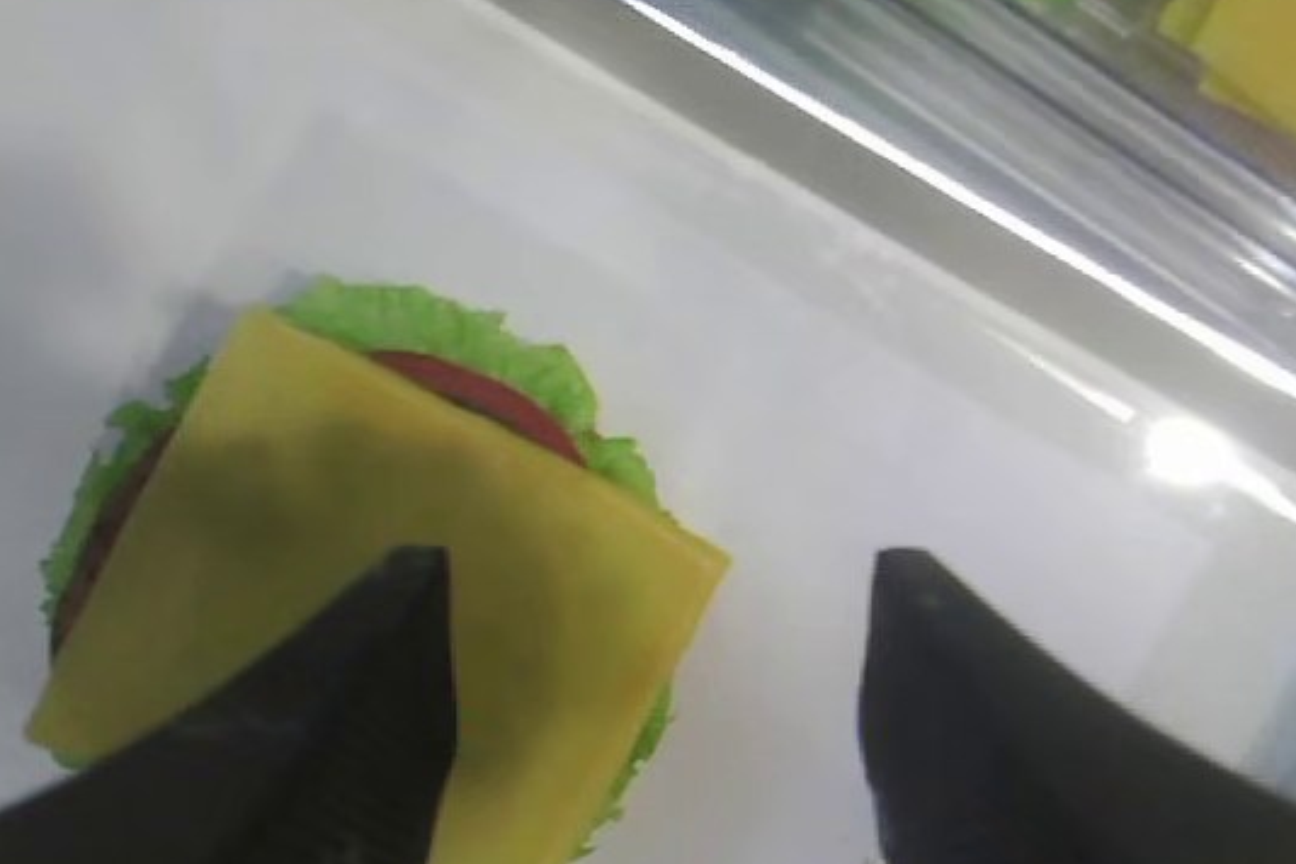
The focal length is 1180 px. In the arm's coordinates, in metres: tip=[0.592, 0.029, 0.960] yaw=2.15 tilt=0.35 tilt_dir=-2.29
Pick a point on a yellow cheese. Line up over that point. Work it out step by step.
Yellow cheese: pixel (307, 464)
Going straight down, the gripper lands at: (711, 491)
Offset right in the picture ≈ -0.066 m
Offset up in the picture ≈ 0.009 m
Picture right, in the arm's axes = (cos(yaw), sin(yaw)) = (cos(2.15), sin(2.15)) = (-0.547, 0.837)
Picture up, in the arm's axes = (-sin(yaw), cos(yaw)) = (-0.837, -0.547)
Move = offset right × picture right + offset up × picture up = -0.066 × (-0.547, 0.837) + 0.009 × (-0.837, -0.547) = (0.029, -0.060) m
New position = tip + move = (0.592, 0.029) + (0.029, -0.060) = (0.621, -0.031) m
Length of the move = √(0.029² + (-0.060)²) = 0.067 m
Lined up before the move (within 0.02 m)? 0.067 ≥ 0.02, so no
